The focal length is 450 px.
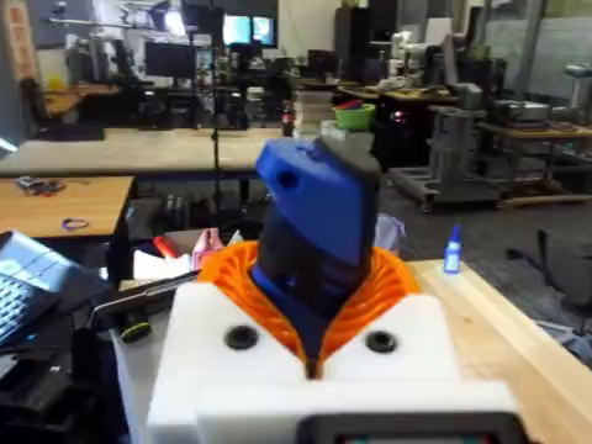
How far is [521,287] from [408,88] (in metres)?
2.547

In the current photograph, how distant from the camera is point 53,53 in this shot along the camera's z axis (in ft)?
13.734

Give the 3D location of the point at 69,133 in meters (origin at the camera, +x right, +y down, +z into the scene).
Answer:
(-1.412, -0.552, 2.826)

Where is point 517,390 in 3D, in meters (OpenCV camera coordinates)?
(0.334, 0.254, 0.681)

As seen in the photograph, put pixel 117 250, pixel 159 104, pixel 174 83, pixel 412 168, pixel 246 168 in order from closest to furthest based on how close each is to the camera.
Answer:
1. pixel 117 250
2. pixel 246 168
3. pixel 159 104
4. pixel 412 168
5. pixel 174 83

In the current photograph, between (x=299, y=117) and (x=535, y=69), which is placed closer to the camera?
(x=299, y=117)

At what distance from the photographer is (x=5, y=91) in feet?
9.564

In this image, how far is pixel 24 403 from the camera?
14.07 inches

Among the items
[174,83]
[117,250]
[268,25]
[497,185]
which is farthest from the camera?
[268,25]

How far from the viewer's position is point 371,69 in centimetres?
535.7

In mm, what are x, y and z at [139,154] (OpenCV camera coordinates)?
(-837, -362, 2429)

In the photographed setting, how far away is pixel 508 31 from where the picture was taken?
177.56 inches

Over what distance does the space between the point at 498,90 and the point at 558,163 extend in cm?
87.0

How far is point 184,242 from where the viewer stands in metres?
1.284

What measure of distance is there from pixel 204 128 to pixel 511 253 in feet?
6.846

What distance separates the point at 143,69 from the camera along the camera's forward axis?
14.821ft

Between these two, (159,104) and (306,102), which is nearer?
(306,102)

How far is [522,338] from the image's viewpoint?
31.57 inches

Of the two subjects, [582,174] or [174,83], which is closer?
[582,174]

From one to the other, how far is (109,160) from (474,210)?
114.25 inches

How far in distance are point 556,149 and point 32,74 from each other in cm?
448.3

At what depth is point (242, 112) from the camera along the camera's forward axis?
3134 millimetres

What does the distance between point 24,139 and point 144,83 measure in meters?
1.799
